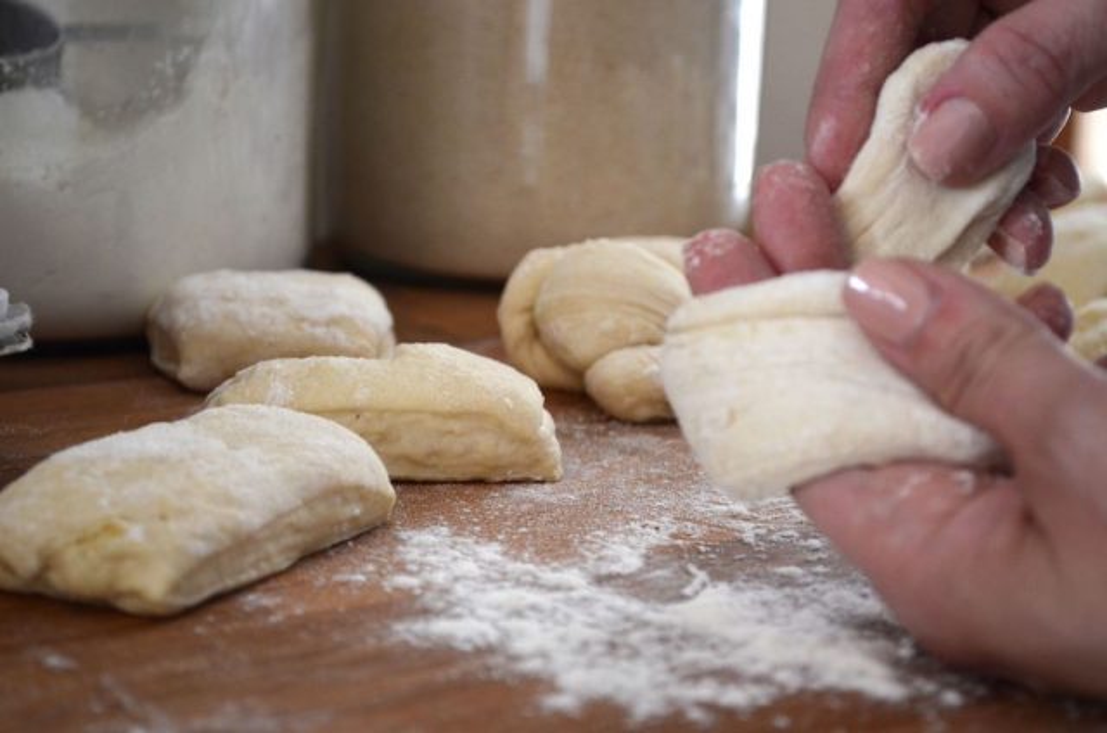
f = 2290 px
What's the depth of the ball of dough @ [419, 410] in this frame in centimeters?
Approx. 63.2 centimeters

